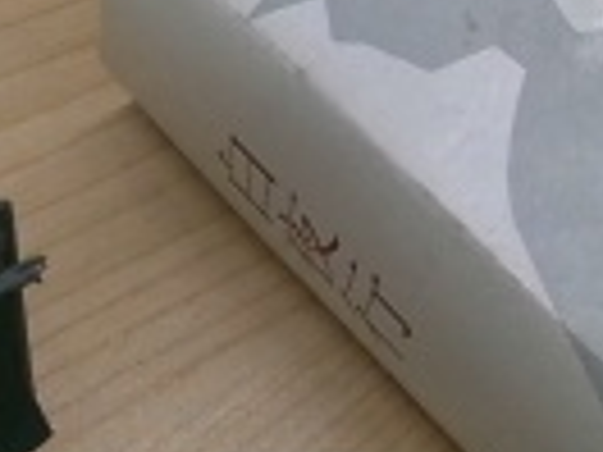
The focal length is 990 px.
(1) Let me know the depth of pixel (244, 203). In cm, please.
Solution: About 14 centimetres.
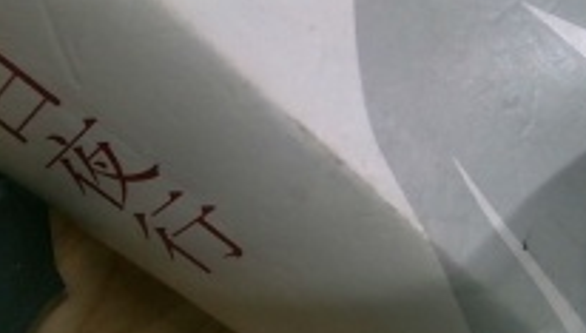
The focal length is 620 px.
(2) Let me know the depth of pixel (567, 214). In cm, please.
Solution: About 8 centimetres.
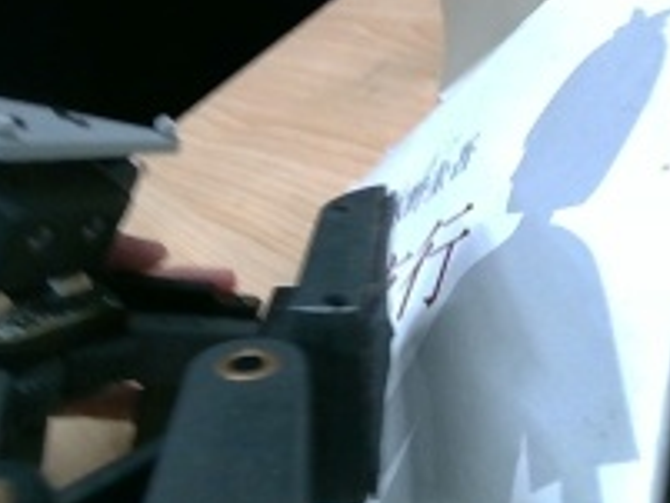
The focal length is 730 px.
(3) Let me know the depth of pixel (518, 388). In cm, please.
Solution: About 8 centimetres.
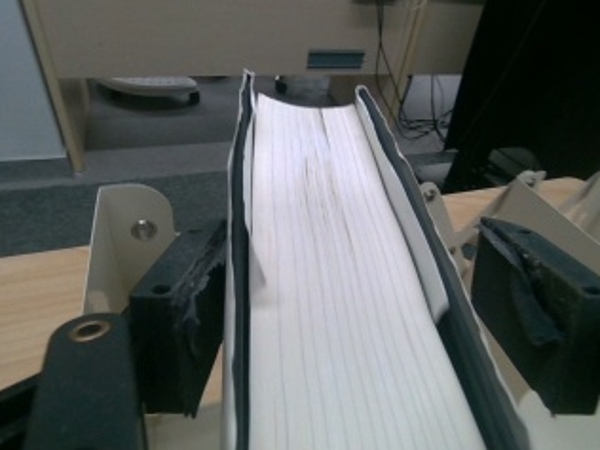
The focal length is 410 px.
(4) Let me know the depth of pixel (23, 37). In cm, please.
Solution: About 109 centimetres.
